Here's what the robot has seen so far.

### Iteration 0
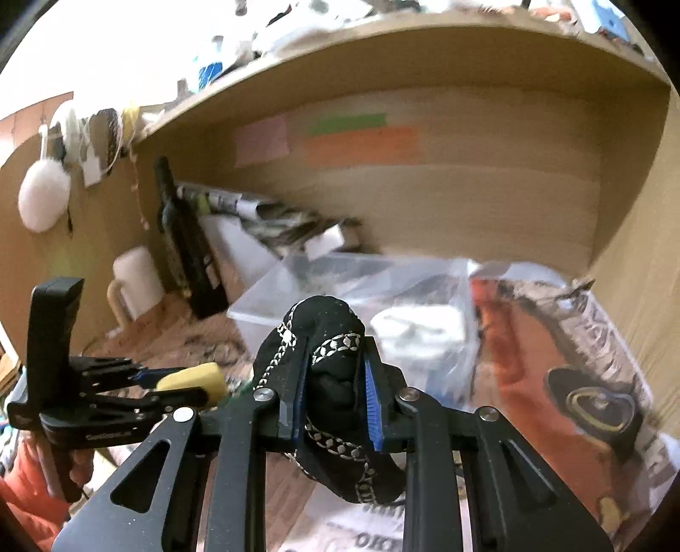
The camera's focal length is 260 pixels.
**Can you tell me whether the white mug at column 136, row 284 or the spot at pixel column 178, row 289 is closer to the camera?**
The white mug at column 136, row 284.

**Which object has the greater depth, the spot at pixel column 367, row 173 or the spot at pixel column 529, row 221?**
The spot at pixel column 367, row 173.

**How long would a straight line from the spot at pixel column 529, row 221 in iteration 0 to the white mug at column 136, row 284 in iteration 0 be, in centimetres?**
65.6 centimetres.

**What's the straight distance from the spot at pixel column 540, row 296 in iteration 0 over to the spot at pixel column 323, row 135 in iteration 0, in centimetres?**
47.3 centimetres.


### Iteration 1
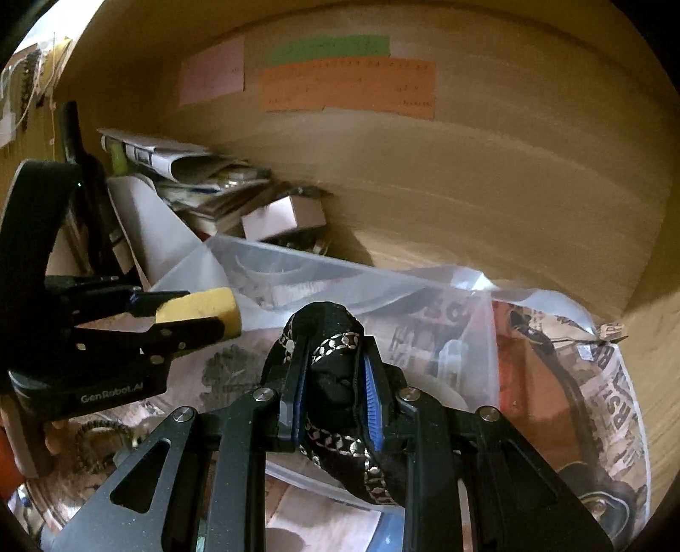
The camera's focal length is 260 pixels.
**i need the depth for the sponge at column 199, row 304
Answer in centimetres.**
16.9 centimetres.

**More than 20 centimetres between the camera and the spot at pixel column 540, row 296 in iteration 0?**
Yes.

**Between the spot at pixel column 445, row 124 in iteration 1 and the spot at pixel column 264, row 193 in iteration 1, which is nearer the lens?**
The spot at pixel column 445, row 124 in iteration 1.

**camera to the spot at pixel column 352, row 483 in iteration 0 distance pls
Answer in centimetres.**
7.7 centimetres.

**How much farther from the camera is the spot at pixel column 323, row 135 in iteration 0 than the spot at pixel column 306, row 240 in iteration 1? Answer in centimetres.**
10.8 centimetres.

